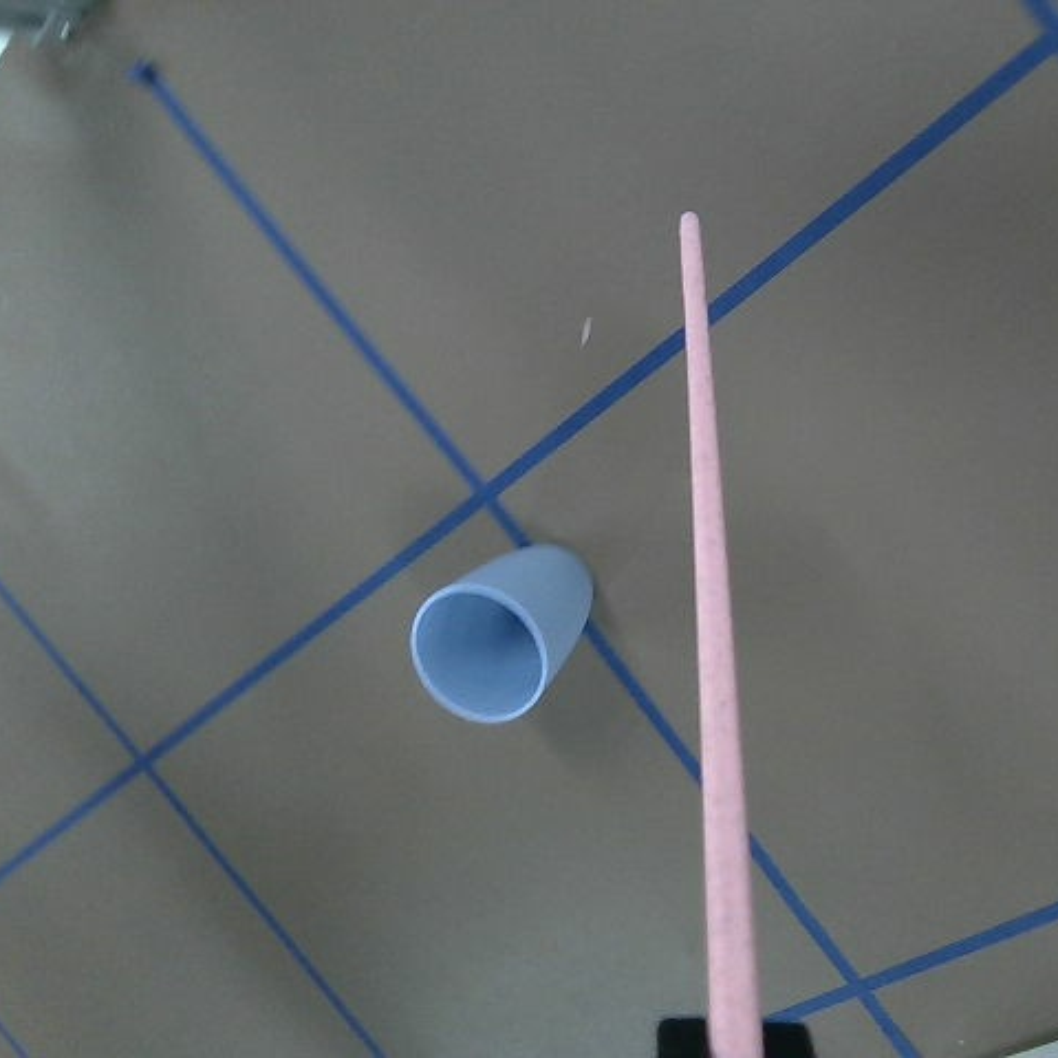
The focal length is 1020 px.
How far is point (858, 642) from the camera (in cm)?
58.2
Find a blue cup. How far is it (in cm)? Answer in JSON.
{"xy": [497, 633], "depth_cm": 61.6}
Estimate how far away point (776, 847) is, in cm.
64.2
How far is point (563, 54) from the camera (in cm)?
53.0
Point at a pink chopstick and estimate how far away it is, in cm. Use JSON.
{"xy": [737, 1023], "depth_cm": 13.4}
